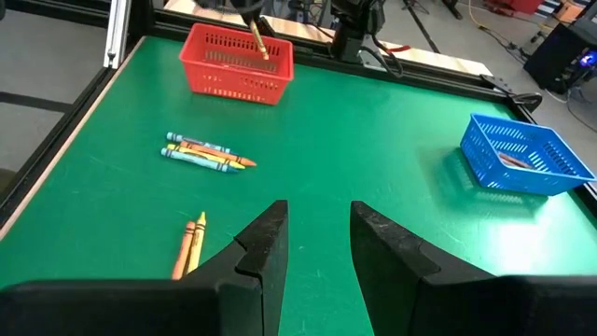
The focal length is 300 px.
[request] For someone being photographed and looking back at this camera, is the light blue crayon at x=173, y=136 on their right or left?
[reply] right
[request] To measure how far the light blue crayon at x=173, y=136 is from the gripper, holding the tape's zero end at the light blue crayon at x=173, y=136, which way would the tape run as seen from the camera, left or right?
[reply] right
